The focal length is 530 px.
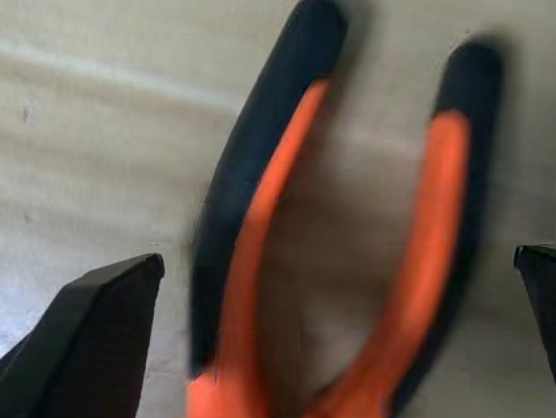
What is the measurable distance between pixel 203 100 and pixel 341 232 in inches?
1.62

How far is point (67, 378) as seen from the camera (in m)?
0.064

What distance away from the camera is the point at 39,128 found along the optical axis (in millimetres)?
113

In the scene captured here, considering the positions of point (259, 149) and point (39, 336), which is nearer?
point (39, 336)

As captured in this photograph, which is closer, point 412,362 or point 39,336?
point 39,336

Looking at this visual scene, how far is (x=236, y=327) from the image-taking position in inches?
3.91

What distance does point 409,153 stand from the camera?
0.372 feet

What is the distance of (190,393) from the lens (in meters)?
0.100

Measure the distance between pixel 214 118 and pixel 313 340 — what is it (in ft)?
0.172

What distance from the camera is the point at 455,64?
110 millimetres

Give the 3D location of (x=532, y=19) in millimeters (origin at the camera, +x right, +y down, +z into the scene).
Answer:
(56, -42, 114)

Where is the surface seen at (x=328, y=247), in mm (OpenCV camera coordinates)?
(11, 8, 113)

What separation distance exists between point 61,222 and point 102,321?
0.153ft

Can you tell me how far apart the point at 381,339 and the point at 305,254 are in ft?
0.078

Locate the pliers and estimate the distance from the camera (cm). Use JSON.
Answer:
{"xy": [388, 353], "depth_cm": 10.2}

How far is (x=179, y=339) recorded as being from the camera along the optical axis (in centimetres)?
11.3

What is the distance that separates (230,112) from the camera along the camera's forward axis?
0.113 metres
